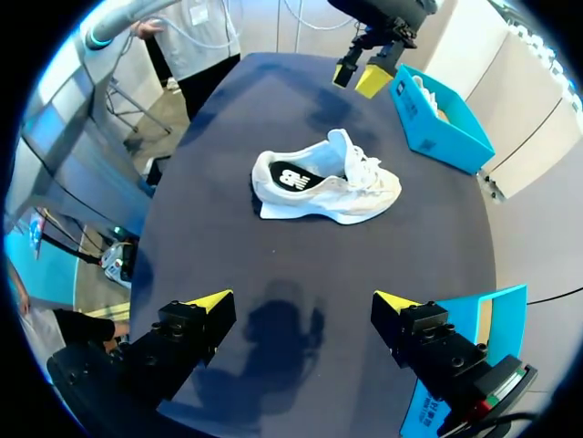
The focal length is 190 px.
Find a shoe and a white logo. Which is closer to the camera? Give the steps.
Shoe: at (329, 178), depth ≈ 26.5 cm
White logo: at (290, 178), depth ≈ 30.9 cm
Compare the depths: 26.5 < 30.9
Closer to the camera: shoe
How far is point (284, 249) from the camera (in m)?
0.341
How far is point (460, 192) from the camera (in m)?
0.435
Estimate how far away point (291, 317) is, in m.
0.302
